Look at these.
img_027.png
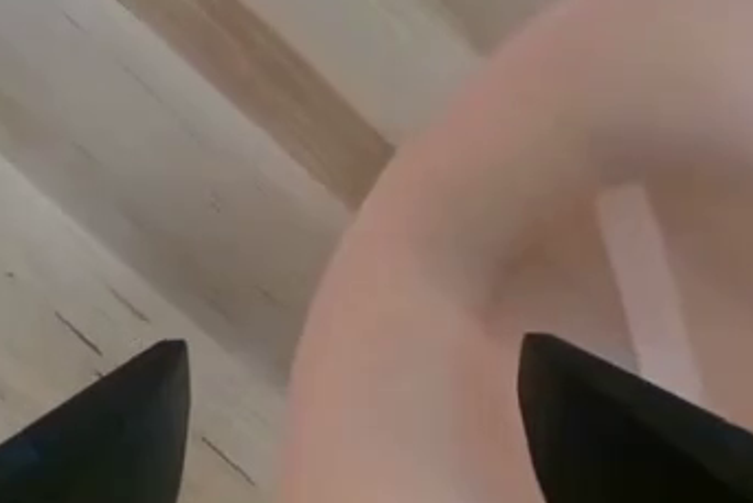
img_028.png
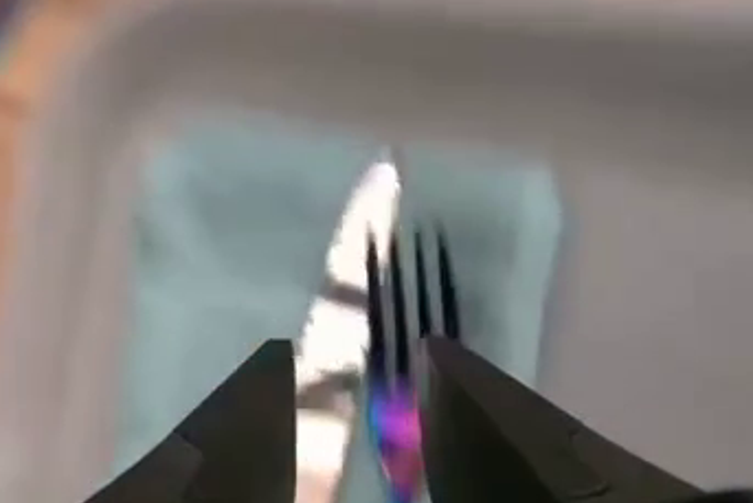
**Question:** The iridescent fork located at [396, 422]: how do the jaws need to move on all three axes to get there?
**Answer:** 1.8cm right, 5.3cm down and 6.1cm forward, gripper frame.

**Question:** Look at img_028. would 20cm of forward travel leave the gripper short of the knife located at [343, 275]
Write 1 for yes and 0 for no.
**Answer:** 0

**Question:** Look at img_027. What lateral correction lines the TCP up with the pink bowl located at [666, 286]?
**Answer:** Estimate: 7.7cm right.

